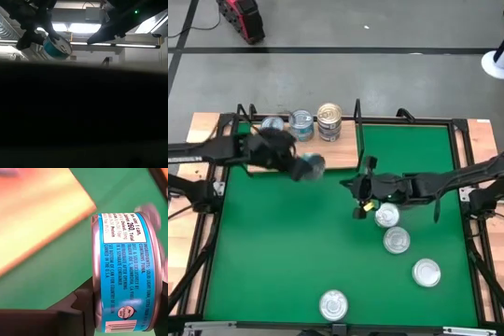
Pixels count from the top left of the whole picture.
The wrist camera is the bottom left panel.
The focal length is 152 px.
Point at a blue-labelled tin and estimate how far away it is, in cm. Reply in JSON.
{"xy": [124, 262], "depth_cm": 7.3}
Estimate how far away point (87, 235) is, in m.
0.329
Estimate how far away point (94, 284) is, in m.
0.074
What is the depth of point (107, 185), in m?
0.404
